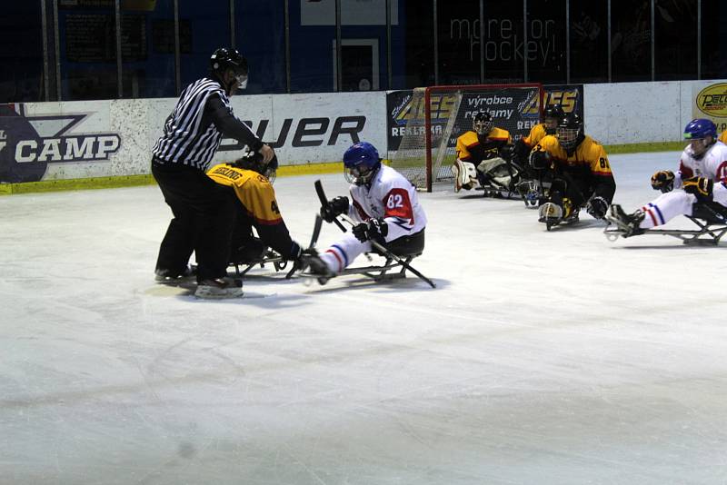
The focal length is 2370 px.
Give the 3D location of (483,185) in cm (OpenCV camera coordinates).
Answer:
(128, -60, 2511)

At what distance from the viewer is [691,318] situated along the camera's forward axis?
1170cm

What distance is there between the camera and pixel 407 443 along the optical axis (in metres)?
7.61

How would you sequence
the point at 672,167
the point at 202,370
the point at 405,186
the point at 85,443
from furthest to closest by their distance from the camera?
the point at 672,167 → the point at 405,186 → the point at 202,370 → the point at 85,443

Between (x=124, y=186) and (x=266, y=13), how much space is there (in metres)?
6.13

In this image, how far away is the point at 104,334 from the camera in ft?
37.5

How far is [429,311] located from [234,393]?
342 cm

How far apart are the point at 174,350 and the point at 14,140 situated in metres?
17.6

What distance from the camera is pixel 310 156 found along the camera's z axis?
107 feet

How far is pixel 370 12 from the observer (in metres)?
36.5

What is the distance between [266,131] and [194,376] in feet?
72.8

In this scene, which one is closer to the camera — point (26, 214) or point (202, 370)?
point (202, 370)

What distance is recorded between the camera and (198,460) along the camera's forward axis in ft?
24.0

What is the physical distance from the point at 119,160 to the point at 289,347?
18.9 m

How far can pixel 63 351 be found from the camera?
34.8 feet

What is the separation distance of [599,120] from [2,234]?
18.4 meters

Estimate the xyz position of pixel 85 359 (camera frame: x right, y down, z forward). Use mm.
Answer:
(-1205, 507, 10289)

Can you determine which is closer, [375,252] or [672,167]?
[375,252]

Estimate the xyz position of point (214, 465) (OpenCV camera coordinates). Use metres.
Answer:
(-0.45, 0.68, 7.21)

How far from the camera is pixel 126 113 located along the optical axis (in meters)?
29.4

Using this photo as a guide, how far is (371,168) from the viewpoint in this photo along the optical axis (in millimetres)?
13953

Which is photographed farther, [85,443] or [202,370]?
[202,370]

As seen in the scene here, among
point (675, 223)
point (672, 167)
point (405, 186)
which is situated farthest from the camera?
point (672, 167)
